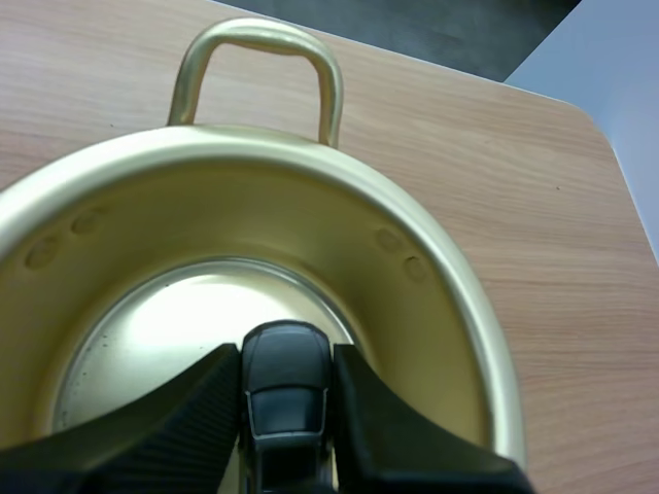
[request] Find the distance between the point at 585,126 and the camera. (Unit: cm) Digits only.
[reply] 34.7
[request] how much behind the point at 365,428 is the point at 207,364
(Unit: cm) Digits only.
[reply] 3.2
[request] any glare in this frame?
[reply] Yes, bright glare on the pot's bottom.
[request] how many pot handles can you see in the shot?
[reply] One looped handle is visible.
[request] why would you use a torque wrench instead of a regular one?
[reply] It lets you tighten a fastener to a set torque so you don't over- or under-tighten it.
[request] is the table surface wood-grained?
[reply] Yes, the table has a light wood-grain surface.
